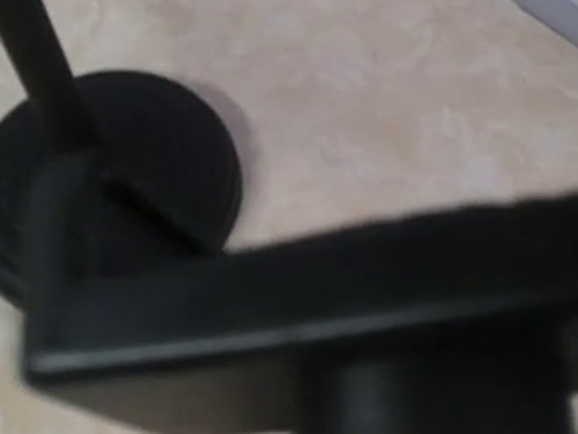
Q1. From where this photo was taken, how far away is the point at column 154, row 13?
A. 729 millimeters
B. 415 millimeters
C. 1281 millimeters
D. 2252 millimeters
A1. B.

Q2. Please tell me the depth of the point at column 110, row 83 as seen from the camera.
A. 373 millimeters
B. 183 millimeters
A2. A.

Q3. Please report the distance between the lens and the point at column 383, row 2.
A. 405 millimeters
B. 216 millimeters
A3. A.

